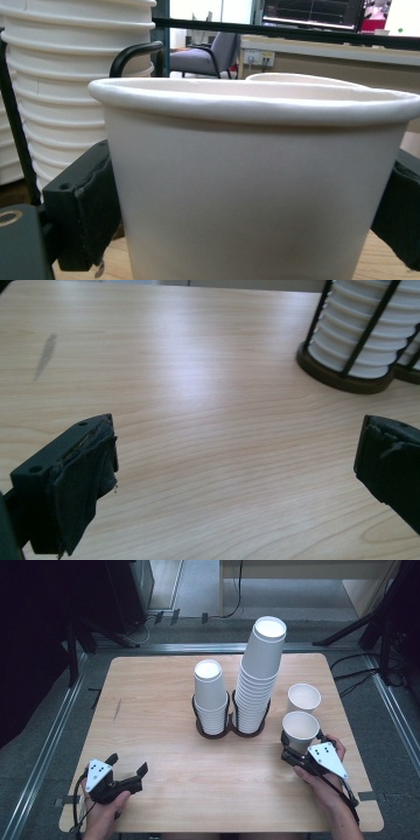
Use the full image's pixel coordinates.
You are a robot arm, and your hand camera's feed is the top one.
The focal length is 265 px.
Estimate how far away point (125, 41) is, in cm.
14.8
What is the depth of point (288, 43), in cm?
143.1
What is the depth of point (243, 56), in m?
1.50
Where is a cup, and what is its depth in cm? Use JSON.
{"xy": [253, 189], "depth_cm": 5.1}
